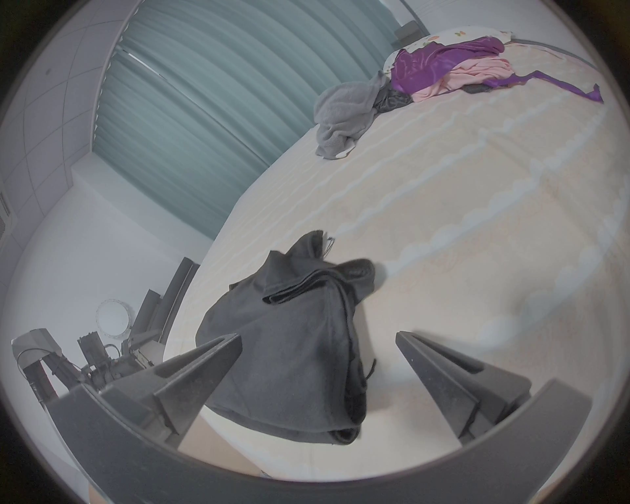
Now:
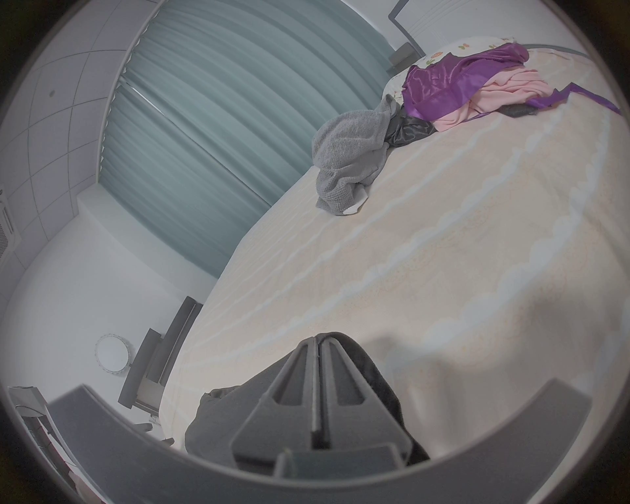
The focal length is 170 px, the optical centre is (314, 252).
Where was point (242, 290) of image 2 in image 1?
[248, 227]
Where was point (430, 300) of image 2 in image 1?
[381, 188]
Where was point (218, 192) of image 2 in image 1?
[216, 153]
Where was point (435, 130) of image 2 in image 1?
[412, 101]
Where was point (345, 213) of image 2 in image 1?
[337, 156]
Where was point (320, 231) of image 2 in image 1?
[318, 171]
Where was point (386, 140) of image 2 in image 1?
[374, 106]
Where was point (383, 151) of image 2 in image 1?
[371, 114]
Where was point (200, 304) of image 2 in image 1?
[197, 264]
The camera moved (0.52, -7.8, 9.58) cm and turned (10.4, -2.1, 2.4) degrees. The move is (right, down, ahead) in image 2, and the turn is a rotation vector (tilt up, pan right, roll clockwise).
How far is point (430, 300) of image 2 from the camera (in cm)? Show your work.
In image 1: (381, 188)
Lens distortion: too large to triangulate
Estimated depth ≈ 10.1 cm
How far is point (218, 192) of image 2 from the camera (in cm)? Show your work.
In image 1: (216, 153)
Lens distortion: too large to triangulate
Estimated depth ≈ 149.5 cm
